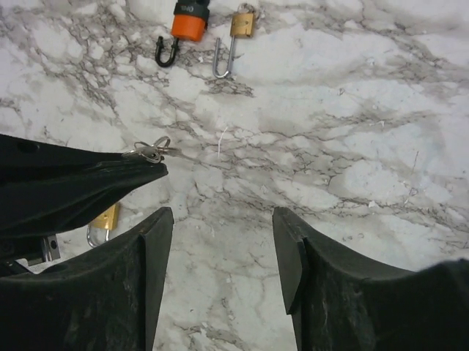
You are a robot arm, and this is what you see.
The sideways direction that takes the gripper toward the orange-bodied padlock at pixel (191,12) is left.
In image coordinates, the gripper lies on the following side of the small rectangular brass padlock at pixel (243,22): left.
